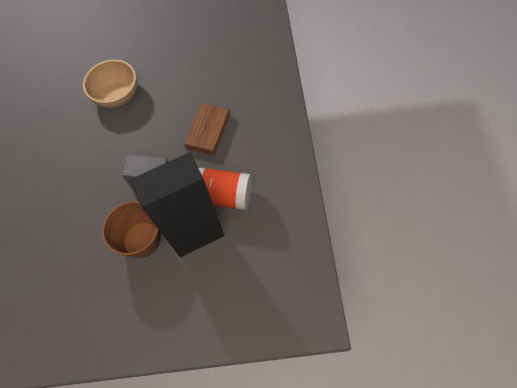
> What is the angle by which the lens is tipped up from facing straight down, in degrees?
24°.
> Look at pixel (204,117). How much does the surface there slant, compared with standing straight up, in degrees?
90°.
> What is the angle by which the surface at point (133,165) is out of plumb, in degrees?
90°.
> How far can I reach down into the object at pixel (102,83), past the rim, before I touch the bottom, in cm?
3.9 cm.
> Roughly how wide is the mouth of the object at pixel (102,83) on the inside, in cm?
9.3 cm.
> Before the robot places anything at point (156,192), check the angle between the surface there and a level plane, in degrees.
1°.
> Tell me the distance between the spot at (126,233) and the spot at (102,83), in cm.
32.2 cm.
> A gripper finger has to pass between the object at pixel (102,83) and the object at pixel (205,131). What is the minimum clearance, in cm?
12.7 cm.
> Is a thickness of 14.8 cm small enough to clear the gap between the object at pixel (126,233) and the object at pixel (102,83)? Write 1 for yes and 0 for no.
1
